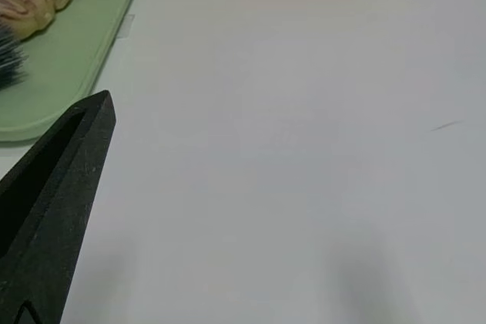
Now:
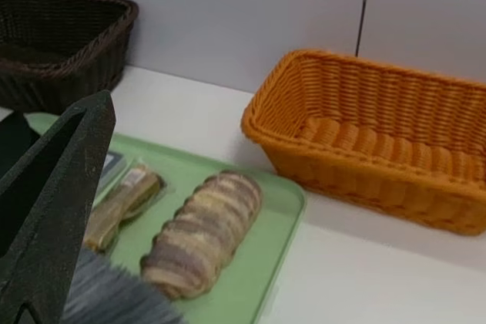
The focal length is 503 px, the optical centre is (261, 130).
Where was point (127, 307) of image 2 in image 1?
out of view
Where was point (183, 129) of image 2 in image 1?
out of view
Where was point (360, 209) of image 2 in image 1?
out of view
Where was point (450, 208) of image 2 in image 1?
out of view
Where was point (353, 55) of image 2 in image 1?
out of view
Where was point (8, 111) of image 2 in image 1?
out of view
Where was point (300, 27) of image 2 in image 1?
out of view
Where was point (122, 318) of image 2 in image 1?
out of view
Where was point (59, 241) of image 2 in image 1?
on the gripper
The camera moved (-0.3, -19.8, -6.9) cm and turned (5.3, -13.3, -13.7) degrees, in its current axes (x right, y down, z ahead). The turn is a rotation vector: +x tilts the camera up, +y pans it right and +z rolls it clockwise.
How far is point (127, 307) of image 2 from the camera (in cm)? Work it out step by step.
Match in image 1: out of view, so can't triangulate
Depth by eye ~ 38.3 cm
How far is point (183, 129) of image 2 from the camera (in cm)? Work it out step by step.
Match in image 1: out of view, so can't triangulate
Depth by eye ~ 62.7 cm
